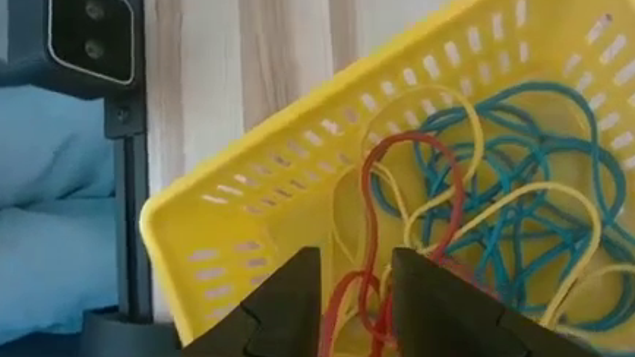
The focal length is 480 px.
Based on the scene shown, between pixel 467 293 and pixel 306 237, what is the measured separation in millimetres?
115

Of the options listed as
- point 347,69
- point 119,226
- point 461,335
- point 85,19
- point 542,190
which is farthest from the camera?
point 119,226

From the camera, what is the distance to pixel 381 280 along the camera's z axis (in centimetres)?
17.4

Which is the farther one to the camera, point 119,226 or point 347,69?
point 119,226

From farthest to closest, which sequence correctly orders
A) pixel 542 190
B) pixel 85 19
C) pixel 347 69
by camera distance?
pixel 85 19
pixel 542 190
pixel 347 69

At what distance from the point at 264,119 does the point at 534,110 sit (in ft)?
0.351

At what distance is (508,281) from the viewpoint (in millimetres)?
160

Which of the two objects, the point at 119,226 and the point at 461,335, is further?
the point at 119,226

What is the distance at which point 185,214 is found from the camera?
160mm

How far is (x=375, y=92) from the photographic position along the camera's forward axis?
143 mm

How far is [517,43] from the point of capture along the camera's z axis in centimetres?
14.6

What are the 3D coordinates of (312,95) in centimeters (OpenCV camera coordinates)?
(-0.2, -2.4, 13.7)

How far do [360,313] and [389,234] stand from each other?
3.1 cm

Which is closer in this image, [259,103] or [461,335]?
[461,335]

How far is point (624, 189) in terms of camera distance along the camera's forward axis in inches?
5.83

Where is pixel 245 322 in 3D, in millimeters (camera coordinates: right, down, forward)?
(-11, 21, 68)

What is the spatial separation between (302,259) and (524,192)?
0.083 meters

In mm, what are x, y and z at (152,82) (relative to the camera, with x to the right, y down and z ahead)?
(-81, -47, 231)

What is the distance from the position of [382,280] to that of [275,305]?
10.3cm

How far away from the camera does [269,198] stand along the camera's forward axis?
0.594 feet

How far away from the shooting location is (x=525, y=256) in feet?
0.526

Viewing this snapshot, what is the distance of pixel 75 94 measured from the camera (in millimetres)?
217

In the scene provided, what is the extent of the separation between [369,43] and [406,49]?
0.217 feet
